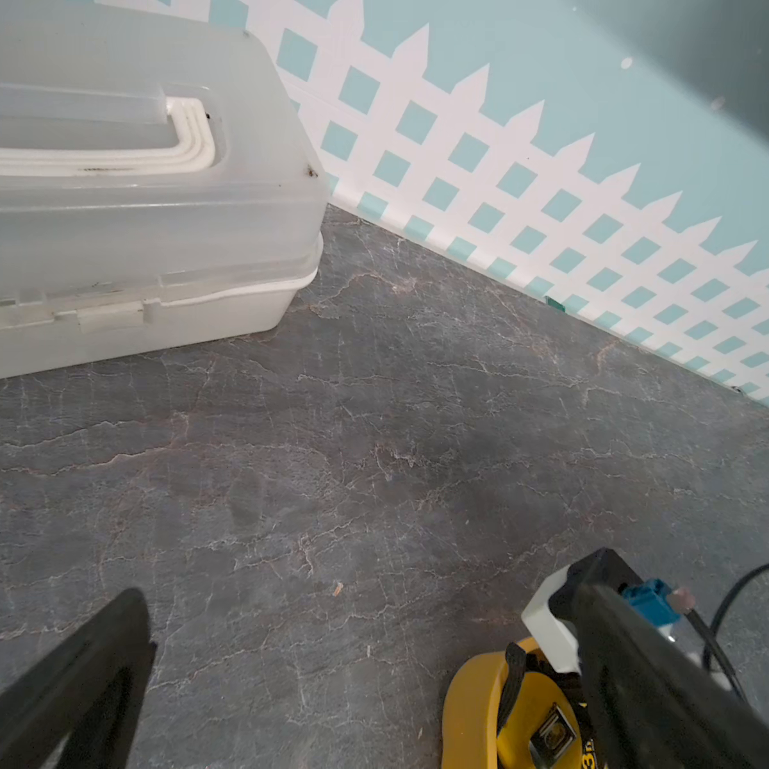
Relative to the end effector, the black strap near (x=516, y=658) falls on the right.
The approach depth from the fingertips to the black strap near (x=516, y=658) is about 85 millimetres.
